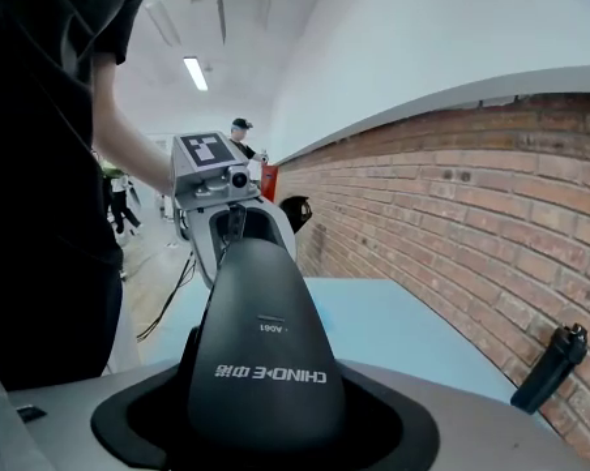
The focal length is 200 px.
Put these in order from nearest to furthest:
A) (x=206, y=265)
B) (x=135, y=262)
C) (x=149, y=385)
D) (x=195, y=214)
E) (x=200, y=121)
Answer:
1. (x=149, y=385)
2. (x=206, y=265)
3. (x=195, y=214)
4. (x=135, y=262)
5. (x=200, y=121)

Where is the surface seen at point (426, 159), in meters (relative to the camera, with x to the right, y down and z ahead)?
(0.492, -0.288, 0.676)

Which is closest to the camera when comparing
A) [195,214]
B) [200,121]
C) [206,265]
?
[206,265]

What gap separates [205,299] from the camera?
46.1 centimetres

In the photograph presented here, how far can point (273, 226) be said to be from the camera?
230 millimetres

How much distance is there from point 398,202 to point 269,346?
88.0 centimetres

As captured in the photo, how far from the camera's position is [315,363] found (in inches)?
3.09

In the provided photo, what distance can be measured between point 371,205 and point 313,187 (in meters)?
0.852

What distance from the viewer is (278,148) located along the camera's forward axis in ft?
9.291

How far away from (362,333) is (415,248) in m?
0.434

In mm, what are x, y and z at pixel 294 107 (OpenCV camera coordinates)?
(26, -1450, 2085)

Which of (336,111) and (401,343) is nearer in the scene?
(401,343)

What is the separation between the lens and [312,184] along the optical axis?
181.1 centimetres

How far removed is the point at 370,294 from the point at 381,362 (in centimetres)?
30.1

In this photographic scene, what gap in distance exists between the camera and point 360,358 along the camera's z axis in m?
0.360

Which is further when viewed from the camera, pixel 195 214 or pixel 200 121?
pixel 200 121

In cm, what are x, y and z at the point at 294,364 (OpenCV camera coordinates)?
(0.1, 5.5, 7.4)

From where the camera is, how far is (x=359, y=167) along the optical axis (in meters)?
1.108

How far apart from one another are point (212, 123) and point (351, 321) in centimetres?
439.8

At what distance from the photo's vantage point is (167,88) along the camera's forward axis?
2924 mm

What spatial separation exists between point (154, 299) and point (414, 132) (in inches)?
84.55

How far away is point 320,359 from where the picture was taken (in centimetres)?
8.2

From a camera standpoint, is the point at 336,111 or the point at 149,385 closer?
the point at 149,385
